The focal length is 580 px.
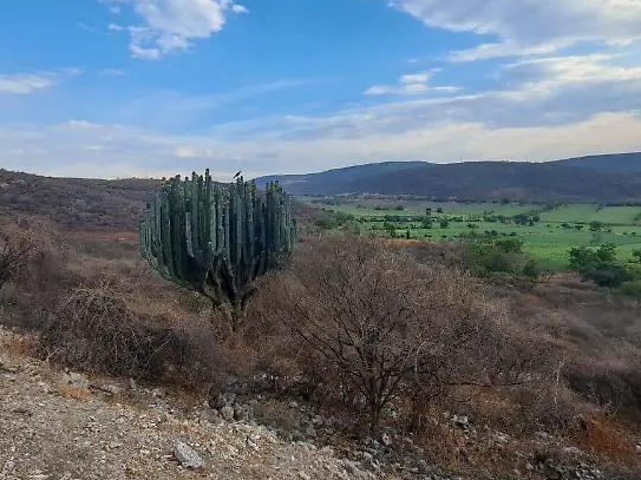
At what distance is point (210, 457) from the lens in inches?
226

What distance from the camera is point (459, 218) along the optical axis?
53408 millimetres

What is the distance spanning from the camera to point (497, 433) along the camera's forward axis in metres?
9.48

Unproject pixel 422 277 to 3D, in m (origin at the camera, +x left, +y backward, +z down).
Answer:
(-1.75, -9.96, 0.65)

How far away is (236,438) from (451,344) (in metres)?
3.61

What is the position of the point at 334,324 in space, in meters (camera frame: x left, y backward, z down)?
(-0.22, -8.97, 1.31)

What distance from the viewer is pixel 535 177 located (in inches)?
3046

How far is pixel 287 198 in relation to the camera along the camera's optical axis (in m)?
13.8

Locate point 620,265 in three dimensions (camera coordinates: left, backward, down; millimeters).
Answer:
(-15066, -29048, 1303)

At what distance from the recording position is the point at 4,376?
6.77 meters

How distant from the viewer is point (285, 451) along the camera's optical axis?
6.73 meters

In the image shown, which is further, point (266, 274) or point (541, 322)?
point (541, 322)

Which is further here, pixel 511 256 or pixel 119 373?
pixel 511 256

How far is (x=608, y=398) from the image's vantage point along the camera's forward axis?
1234cm

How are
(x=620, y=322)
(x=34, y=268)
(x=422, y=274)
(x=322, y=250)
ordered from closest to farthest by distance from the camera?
1. (x=422, y=274)
2. (x=322, y=250)
3. (x=34, y=268)
4. (x=620, y=322)

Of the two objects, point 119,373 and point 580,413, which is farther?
point 580,413

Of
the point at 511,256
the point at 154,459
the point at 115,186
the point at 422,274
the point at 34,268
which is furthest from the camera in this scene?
the point at 115,186

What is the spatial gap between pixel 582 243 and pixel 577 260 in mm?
7450

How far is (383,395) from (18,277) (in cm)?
981

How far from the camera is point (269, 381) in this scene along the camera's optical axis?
9.64 metres

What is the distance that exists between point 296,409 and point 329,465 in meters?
2.06

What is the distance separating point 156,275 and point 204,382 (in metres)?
5.51

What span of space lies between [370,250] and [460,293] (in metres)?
2.20
